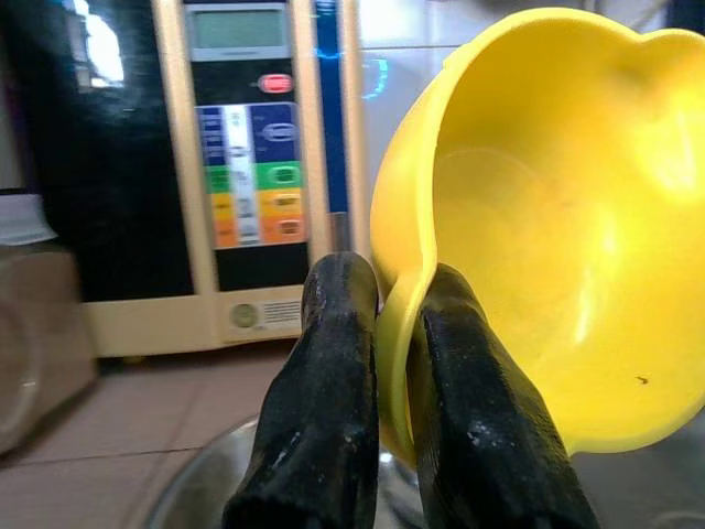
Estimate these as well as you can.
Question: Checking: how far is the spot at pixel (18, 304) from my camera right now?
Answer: It's about 0.244 meters away.

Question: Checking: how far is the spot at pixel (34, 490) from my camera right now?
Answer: It's about 0.223 meters away.

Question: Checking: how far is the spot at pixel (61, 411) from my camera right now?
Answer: It's about 0.279 meters away.

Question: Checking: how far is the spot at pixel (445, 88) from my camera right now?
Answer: It's about 0.088 meters away.

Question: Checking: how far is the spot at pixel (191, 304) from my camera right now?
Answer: It's about 0.324 meters away.

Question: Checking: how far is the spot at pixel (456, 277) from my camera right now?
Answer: It's about 0.085 meters away.

